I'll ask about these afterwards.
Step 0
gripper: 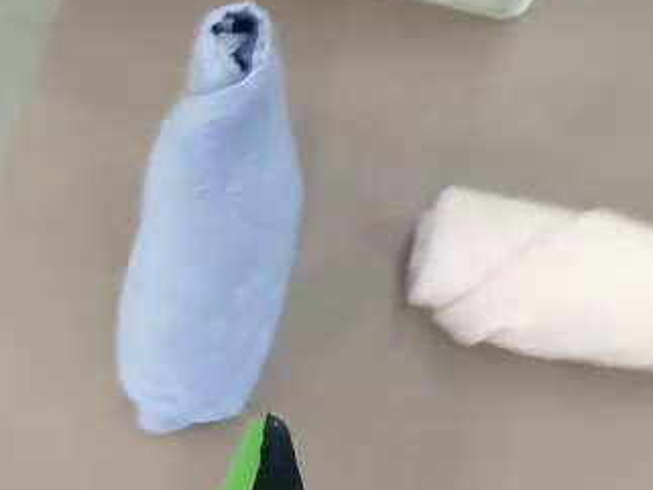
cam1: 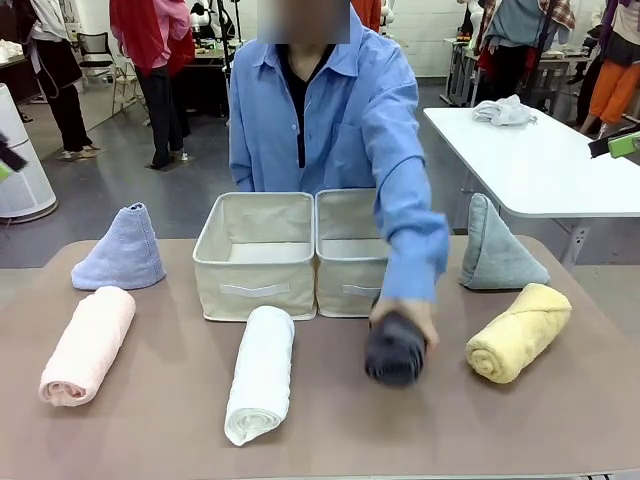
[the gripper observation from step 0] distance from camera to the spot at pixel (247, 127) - 286 millimetres.
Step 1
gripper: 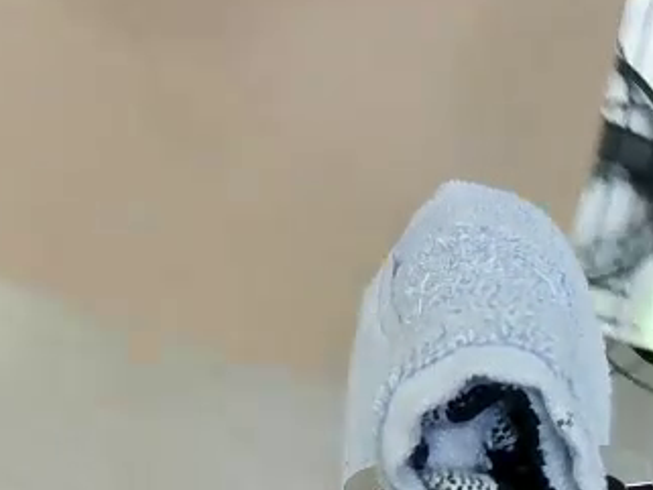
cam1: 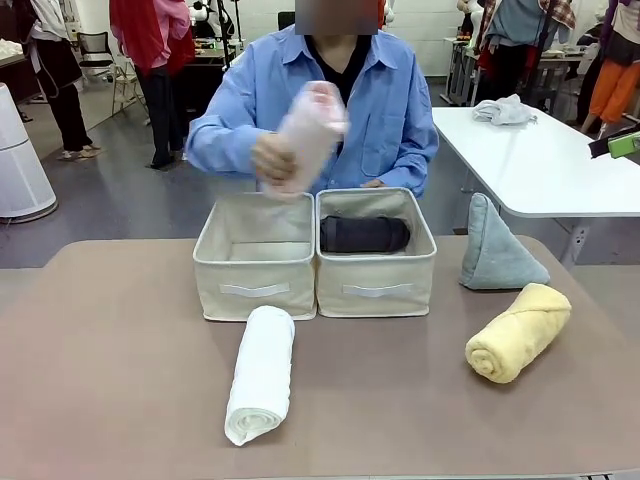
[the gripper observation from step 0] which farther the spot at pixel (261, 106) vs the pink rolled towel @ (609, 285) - The pink rolled towel @ (609, 285).
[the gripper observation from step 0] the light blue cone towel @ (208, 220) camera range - 322 millimetres.
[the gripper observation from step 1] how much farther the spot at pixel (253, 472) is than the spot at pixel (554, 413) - 1391 millimetres.
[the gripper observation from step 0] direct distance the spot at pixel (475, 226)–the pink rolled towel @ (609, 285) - 78 millimetres.
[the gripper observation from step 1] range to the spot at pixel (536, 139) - 551 millimetres.
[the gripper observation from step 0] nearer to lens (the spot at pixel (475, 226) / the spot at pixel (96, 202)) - The spot at pixel (475, 226).
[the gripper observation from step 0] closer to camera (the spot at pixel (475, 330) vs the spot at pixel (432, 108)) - The spot at pixel (475, 330).
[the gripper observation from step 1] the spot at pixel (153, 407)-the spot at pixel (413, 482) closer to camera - The spot at pixel (413, 482).
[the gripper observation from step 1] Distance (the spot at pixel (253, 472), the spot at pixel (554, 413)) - 1474 millimetres.
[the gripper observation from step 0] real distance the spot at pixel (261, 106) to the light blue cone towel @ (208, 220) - 62 millimetres.
